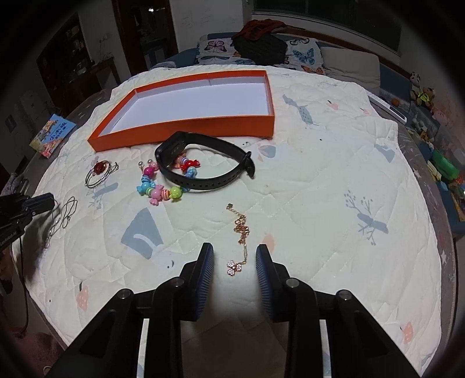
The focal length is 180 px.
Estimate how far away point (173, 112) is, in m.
0.261
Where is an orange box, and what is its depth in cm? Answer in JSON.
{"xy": [225, 103], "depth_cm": 25.8}
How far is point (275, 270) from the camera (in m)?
0.091
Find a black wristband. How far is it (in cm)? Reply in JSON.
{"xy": [175, 144], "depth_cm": 17.2}
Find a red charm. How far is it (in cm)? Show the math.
Location: (191, 163)
Endpoints: (180, 167), (199, 161)
Span in pixels = sqrt((199 - 180)^2 + (167 - 161)^2) = 20 px
Real span: about 2.1 cm
Distance = focal length * real span / span in pixels = 180 * 2.1 / 20 = 18.9 cm
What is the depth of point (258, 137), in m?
0.205
